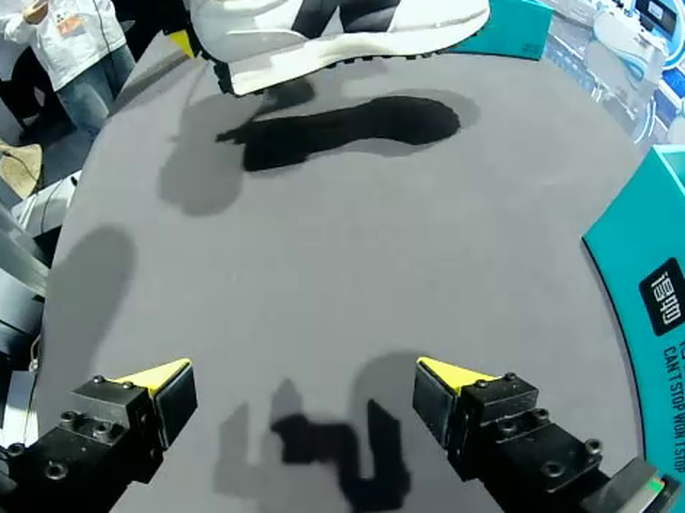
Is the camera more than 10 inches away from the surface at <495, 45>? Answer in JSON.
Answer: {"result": true}
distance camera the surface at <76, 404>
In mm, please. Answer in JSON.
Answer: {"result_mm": 54}
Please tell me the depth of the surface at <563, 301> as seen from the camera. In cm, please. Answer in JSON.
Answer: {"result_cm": 23.1}
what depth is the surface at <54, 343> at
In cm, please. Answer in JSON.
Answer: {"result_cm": 20.9}
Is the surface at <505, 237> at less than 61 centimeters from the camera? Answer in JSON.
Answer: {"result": true}
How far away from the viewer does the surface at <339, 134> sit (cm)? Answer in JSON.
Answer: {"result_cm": 33.6}
